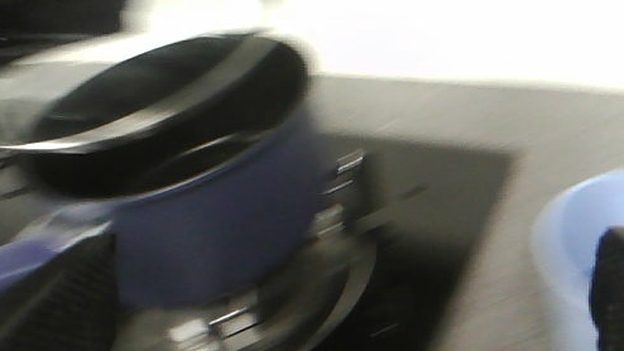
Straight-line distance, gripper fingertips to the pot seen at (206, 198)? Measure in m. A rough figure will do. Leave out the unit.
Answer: 0.19
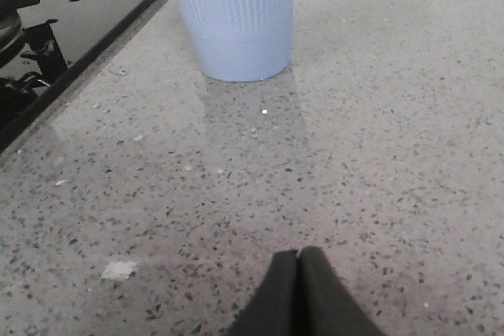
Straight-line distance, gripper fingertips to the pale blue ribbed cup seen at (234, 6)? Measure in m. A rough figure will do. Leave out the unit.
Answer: 0.17
